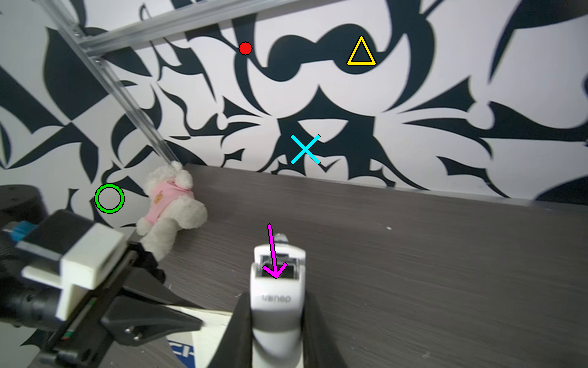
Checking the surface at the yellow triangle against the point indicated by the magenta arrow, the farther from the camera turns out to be the surface at the yellow triangle.
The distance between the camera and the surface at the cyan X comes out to 21.5 inches.
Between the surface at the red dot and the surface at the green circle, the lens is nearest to the surface at the red dot.
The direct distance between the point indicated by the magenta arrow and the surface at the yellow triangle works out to 15.4 inches.
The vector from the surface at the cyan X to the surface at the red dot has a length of 9.9 inches.
